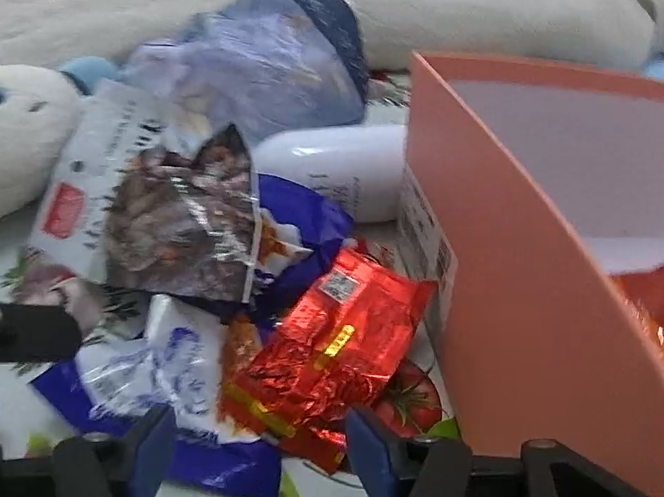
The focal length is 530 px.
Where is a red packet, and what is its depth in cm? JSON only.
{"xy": [340, 345], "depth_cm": 22.4}
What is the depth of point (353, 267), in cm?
25.0
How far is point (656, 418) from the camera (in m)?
0.078
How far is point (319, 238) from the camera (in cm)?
25.4
